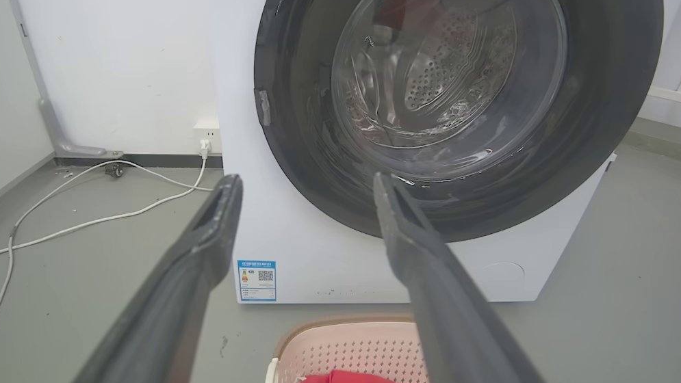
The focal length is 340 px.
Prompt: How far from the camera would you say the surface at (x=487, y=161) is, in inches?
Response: 19.9 inches

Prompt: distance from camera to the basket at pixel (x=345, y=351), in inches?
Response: 21.6 inches

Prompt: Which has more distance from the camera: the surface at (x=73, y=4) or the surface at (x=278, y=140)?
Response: The surface at (x=73, y=4)

